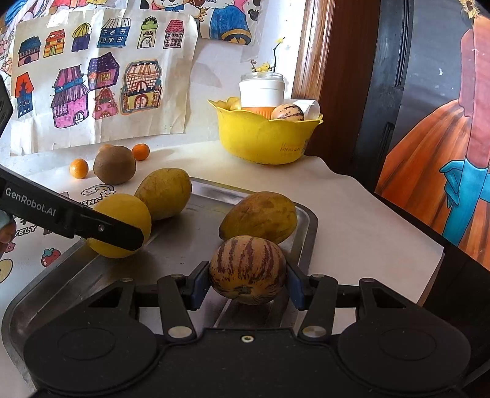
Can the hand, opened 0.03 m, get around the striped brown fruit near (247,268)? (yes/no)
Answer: no
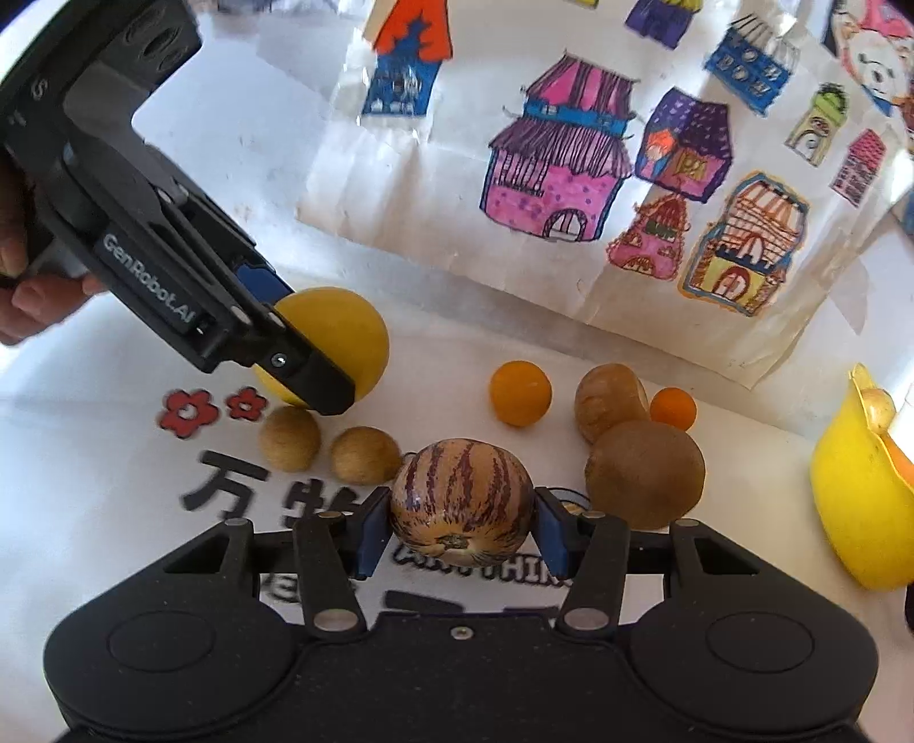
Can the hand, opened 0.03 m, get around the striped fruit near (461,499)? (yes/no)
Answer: no
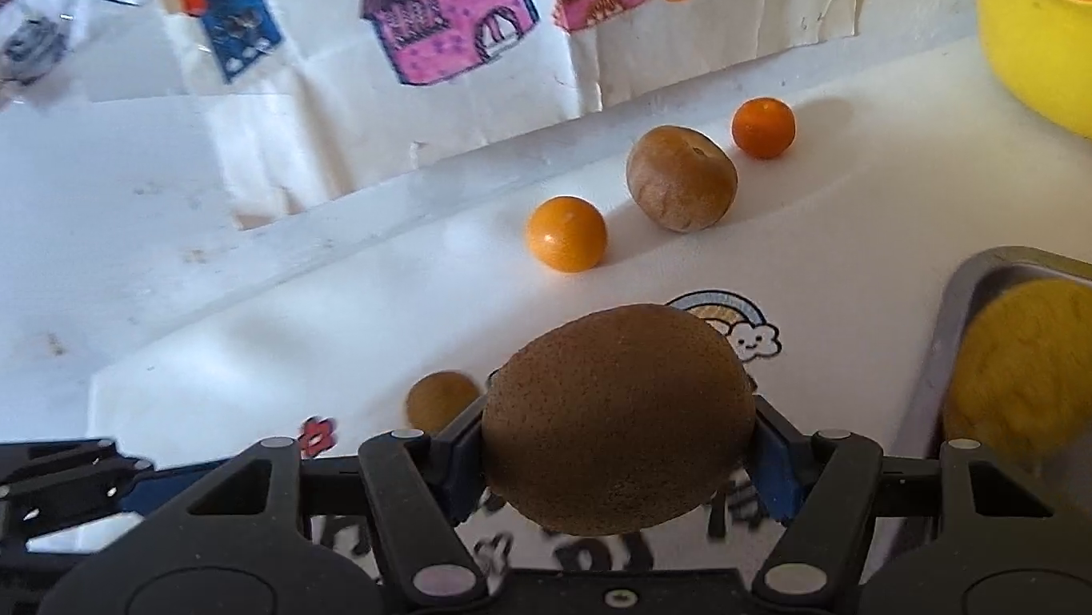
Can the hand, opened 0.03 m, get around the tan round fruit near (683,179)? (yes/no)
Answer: no
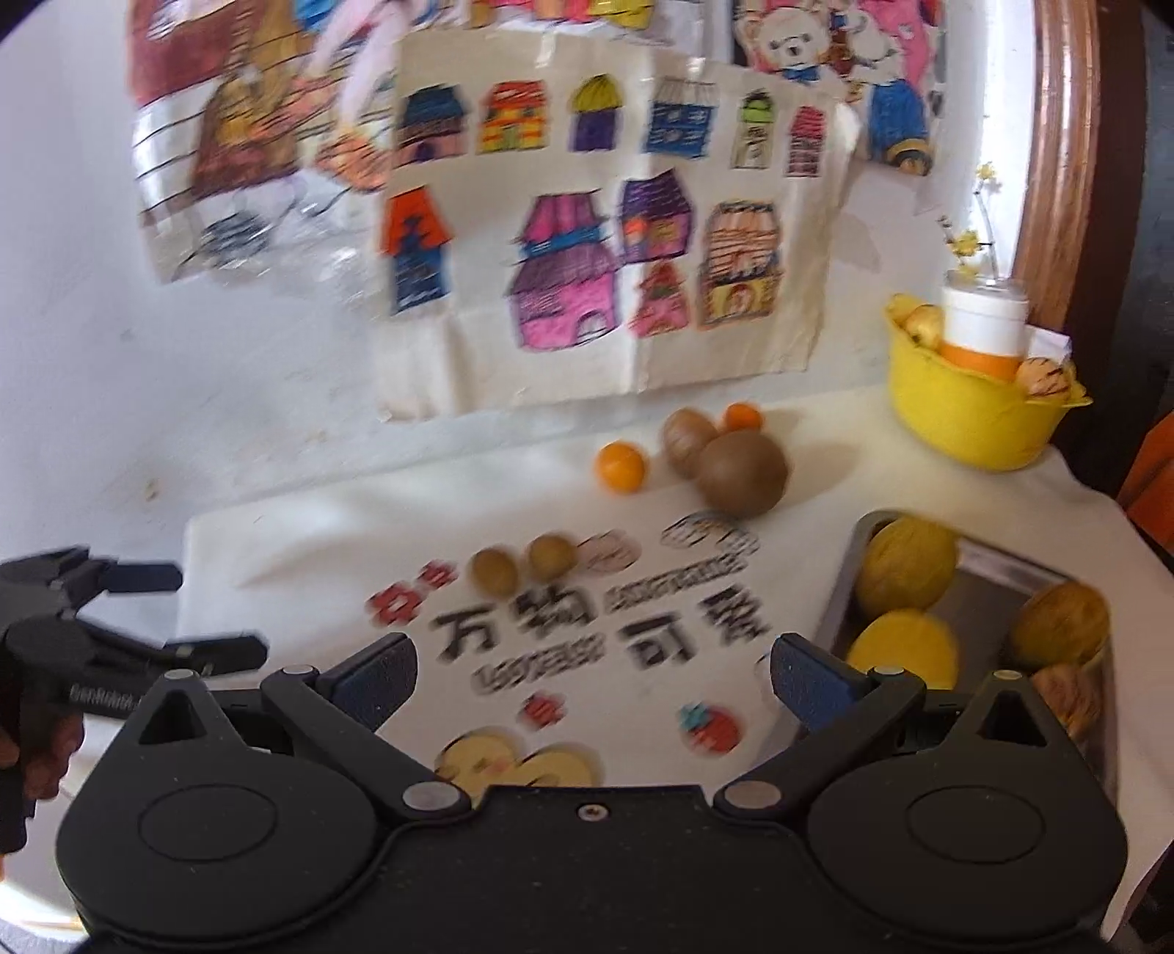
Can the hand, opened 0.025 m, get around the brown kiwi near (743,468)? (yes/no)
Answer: no
